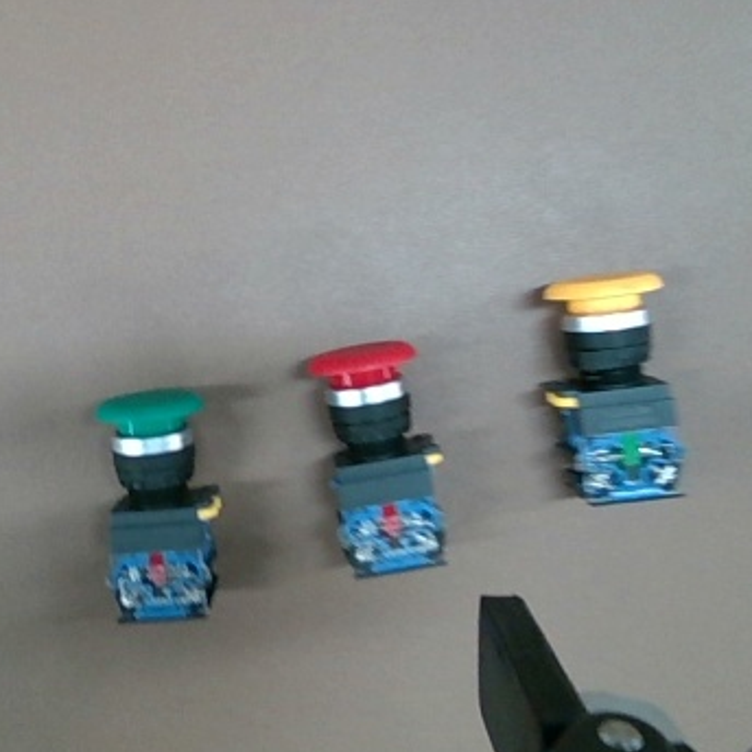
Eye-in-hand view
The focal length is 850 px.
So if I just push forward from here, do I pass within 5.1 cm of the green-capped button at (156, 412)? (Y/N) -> Y
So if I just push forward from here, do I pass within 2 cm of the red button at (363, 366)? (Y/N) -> N
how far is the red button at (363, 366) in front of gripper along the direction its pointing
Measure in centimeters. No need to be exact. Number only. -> 12
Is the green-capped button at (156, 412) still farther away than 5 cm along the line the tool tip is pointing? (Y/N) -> Y
